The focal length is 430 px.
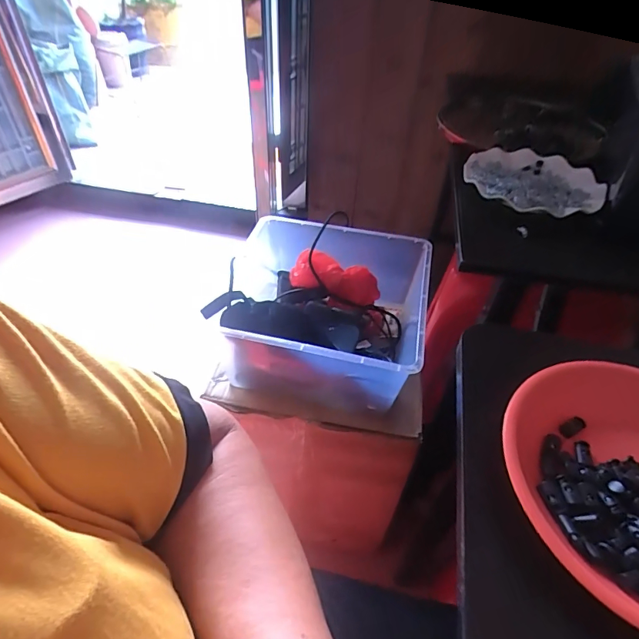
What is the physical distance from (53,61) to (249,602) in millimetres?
2770

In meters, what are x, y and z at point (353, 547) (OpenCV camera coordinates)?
(0.072, 0.480, 0.904)

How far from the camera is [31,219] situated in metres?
1.968

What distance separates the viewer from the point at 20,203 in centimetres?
192.2

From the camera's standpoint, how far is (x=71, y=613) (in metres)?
0.140

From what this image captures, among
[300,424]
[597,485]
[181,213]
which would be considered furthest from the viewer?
[181,213]

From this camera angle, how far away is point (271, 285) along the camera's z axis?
2.825ft

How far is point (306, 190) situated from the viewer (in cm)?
190.3

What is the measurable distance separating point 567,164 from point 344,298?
39.8 cm

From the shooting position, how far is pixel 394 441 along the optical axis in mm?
625

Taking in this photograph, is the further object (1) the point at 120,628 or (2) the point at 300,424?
(2) the point at 300,424

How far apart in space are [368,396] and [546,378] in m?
0.297

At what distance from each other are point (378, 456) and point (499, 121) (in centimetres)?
68.8

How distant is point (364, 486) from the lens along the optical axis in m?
0.725

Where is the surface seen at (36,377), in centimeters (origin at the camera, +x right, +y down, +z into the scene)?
(-12.0, 2.5, 18.2)

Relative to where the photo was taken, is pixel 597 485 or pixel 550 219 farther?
pixel 550 219

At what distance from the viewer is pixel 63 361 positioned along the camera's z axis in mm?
200

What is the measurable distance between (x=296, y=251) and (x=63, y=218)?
163.6cm

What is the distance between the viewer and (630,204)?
54.0cm

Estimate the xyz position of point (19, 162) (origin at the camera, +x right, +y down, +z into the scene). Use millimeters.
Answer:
(-1190, -625, 1706)

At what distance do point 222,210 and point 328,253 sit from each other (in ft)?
4.212

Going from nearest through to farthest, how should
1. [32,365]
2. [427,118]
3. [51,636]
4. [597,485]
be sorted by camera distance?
[51,636] < [32,365] < [597,485] < [427,118]

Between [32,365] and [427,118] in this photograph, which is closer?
[32,365]
